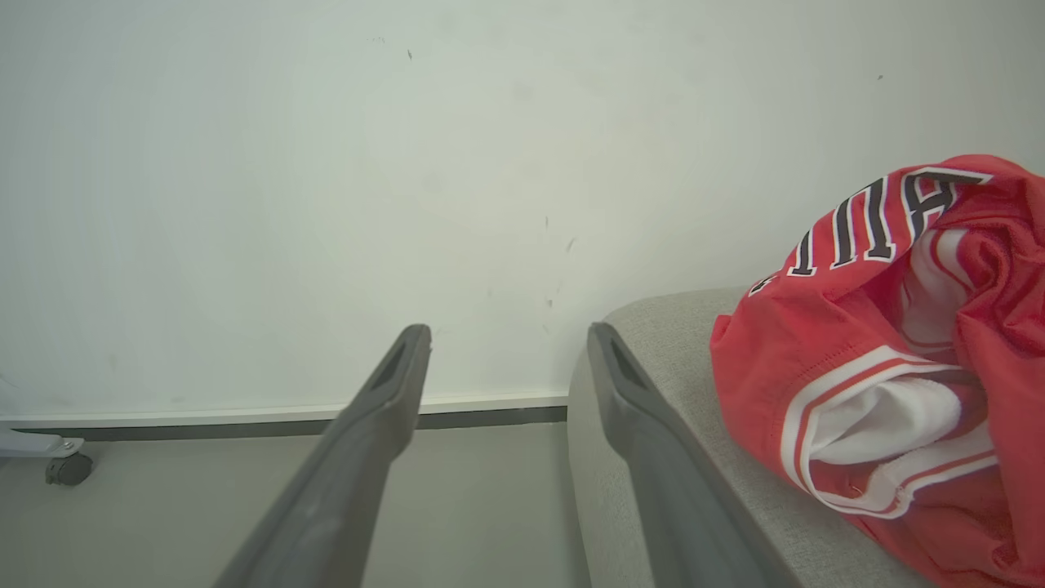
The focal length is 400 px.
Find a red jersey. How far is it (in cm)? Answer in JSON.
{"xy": [879, 345], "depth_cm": 17.7}
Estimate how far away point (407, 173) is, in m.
0.50
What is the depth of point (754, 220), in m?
0.53
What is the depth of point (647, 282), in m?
0.57
